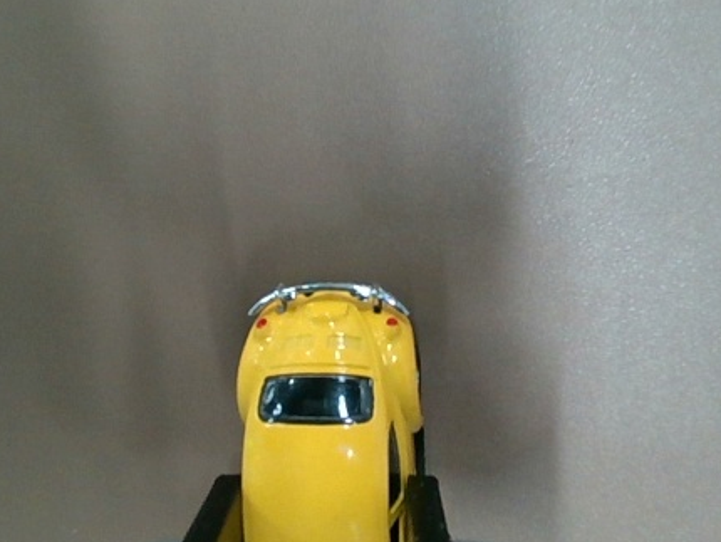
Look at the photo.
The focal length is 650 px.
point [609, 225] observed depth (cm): 15.8
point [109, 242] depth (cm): 17.7
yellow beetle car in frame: yes
